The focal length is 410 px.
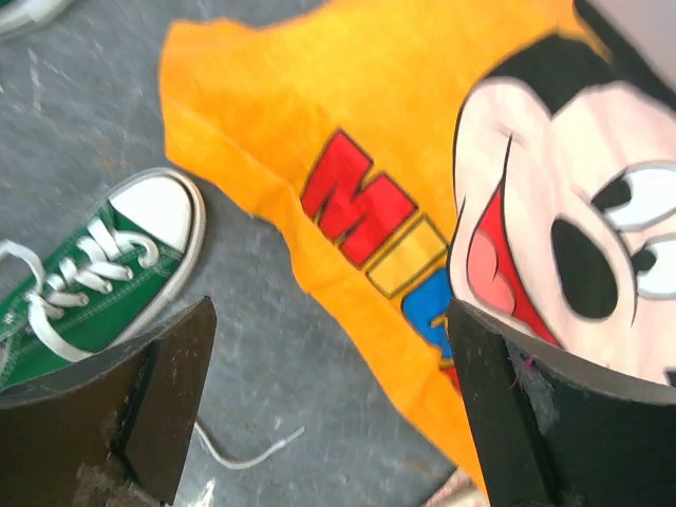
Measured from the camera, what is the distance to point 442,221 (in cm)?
26.3

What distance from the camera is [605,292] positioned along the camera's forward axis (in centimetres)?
26.3

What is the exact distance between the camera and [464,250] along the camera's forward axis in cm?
26.3

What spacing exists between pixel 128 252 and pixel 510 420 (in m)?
0.301

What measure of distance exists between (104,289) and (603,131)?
1.234ft

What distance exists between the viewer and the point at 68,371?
87mm

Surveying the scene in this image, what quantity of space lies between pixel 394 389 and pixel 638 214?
207 millimetres

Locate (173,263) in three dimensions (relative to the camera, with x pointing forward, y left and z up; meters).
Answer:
(0.335, 0.132, -0.007)

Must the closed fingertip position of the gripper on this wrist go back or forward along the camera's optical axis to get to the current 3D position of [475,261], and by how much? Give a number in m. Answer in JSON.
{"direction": "forward", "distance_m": 0.114}

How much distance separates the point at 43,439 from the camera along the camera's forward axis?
0.204ft

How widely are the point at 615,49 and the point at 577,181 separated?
140 millimetres

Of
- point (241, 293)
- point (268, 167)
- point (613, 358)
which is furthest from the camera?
point (241, 293)

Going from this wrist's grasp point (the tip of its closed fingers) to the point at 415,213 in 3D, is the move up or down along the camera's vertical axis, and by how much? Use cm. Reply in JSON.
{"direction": "up", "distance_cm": 4.7}

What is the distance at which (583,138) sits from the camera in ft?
0.910

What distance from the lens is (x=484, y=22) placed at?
28.2 centimetres

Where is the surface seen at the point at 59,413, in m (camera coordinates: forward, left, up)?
(0.066, 0.045, -0.026)

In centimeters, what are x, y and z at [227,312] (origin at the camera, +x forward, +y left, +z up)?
(36.4, 9.6, -5.1)

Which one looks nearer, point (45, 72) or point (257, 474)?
point (257, 474)

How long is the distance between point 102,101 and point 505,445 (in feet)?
1.411

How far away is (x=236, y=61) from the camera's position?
0.315 metres

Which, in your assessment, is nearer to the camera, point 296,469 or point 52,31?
point 296,469

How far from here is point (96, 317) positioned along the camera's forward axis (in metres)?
0.310

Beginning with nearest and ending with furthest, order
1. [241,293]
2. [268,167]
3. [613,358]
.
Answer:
[613,358]
[268,167]
[241,293]

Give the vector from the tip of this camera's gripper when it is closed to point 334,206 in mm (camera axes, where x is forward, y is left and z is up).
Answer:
(147, -1, 55)

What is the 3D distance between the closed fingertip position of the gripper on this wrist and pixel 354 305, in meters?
0.177

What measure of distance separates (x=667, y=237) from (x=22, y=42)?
557 millimetres
